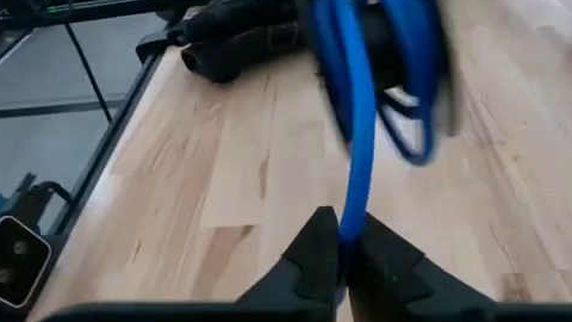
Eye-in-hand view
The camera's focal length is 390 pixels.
measured depth of the spot at <509, 31> - 378 mm
the spot at <223, 23> depth estimate - 375 mm
the spot at <521, 271> depth - 207 mm
distance camera to the spot at <64, 165> - 1600 mm
